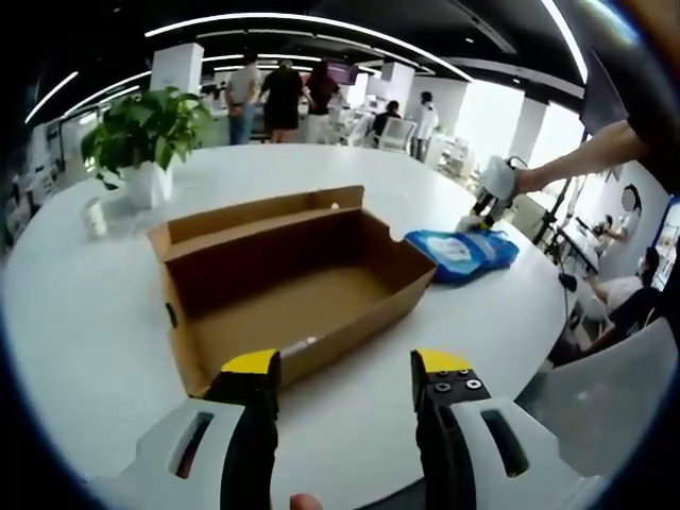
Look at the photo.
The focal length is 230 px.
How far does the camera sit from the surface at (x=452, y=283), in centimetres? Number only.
37.6
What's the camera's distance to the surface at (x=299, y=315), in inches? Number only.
10.8
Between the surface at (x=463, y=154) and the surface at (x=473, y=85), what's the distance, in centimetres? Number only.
225.9
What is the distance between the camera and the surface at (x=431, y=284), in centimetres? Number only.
36.7
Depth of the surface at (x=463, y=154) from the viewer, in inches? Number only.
151.5
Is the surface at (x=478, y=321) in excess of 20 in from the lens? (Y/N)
N.
